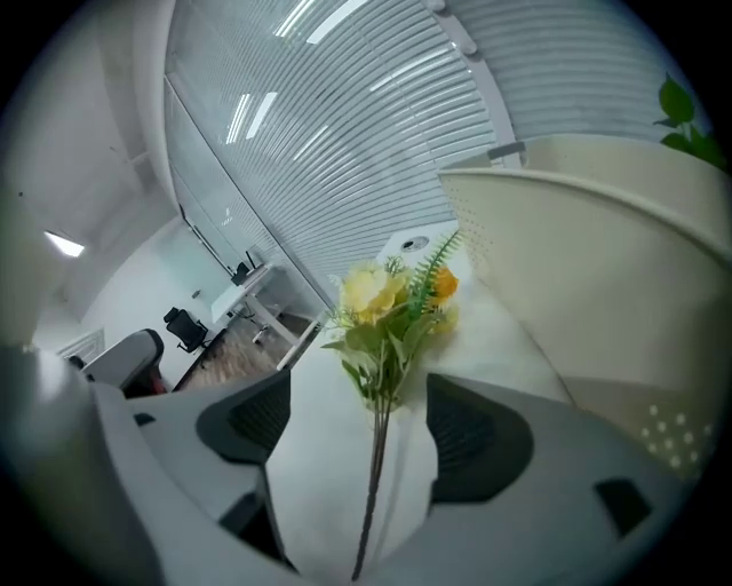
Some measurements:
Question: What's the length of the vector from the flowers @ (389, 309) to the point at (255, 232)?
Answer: about 1.271 m

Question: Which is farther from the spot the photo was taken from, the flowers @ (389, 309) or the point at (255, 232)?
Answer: the point at (255, 232)

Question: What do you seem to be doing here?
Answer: You seem to be reaching to pick up a bunch of artificial-looking flowers from a white table.

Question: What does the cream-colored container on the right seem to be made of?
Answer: It seems to be made of plastic.

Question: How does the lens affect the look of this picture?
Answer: It is a wide fisheye view, with curved distortion and dark corners.

